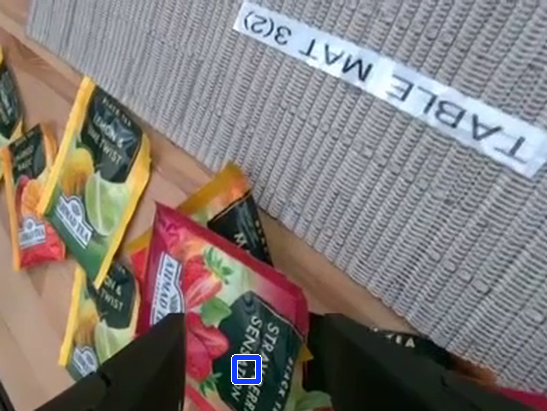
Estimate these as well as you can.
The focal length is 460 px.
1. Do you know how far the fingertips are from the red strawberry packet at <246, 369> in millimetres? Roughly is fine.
Approx. 38 millimetres.
